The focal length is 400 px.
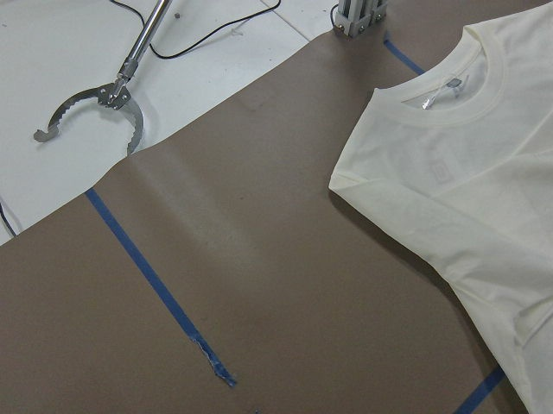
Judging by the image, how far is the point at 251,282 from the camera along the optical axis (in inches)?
15.44

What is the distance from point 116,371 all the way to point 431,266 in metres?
0.313

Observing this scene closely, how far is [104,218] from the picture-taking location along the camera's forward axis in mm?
419

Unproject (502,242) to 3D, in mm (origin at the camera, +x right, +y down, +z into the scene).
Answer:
(226, 34, 403)

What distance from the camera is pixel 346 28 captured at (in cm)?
50.6

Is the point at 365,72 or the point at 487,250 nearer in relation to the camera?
the point at 487,250

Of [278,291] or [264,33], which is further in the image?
[264,33]

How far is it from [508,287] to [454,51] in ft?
1.000

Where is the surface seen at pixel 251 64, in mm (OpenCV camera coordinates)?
(-40, -231, 639)

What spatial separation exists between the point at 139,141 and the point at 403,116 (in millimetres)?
356

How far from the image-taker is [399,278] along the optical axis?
0.393 m

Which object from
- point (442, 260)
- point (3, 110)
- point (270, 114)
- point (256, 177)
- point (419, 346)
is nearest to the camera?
point (419, 346)

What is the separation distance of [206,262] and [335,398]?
6.78 inches

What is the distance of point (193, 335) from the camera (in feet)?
1.222

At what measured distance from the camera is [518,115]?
0.470 meters

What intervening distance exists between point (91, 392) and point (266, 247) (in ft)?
0.667

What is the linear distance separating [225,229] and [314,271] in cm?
10.0

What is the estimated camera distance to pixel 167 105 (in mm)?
605

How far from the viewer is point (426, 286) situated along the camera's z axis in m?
0.389

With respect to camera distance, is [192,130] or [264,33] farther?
[264,33]

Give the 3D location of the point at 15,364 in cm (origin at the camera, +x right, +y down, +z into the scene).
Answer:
(-23.7, 14.1, 36.2)

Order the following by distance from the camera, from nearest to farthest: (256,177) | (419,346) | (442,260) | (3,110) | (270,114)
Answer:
(419,346)
(442,260)
(256,177)
(270,114)
(3,110)

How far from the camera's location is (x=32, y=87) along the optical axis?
0.623m
